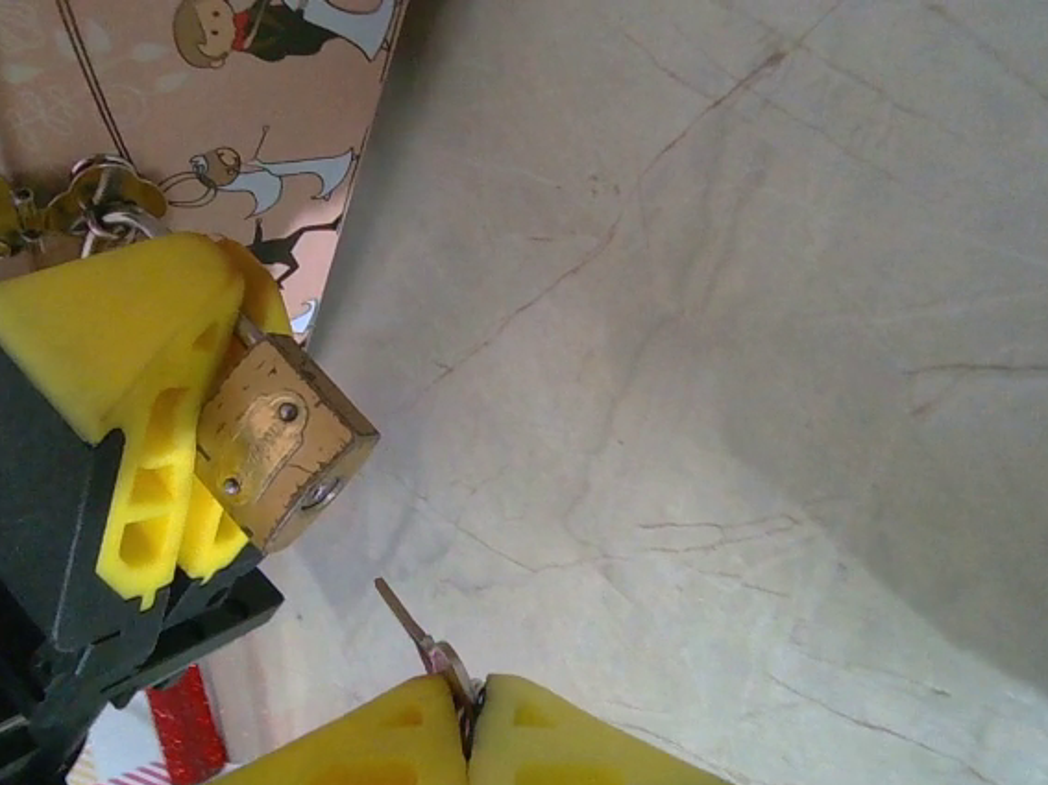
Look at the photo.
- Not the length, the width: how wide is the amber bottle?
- No amber bottle in view.
